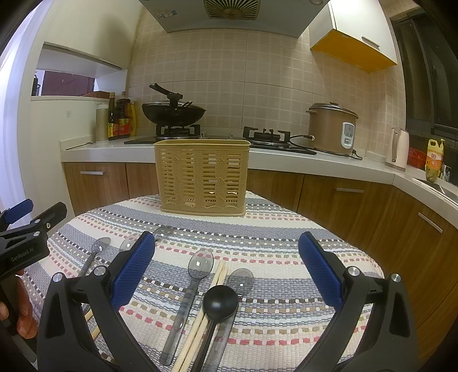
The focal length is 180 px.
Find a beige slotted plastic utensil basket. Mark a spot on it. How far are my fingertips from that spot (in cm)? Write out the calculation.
Where the fingertips would meet: at (229, 234), depth: about 12.9 cm
Beige slotted plastic utensil basket: at (201, 174), depth: about 32.8 cm
Forward = object depth - fingertip depth = 32.8 - 12.9 = 19.9 cm
Right of the fingertips: about -5.2 cm
Down from the fingertips: about -5.7 cm
Total distance = sqrt(forward^2 + right^2 + down^2) = sqrt(19.9^2 + (-5.2)^2 + (-5.7)^2) = 21.3 cm
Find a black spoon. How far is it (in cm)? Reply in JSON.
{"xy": [220, 300], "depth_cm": 15.6}
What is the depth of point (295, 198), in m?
0.560
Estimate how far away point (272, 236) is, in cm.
29.6
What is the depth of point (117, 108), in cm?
81.8
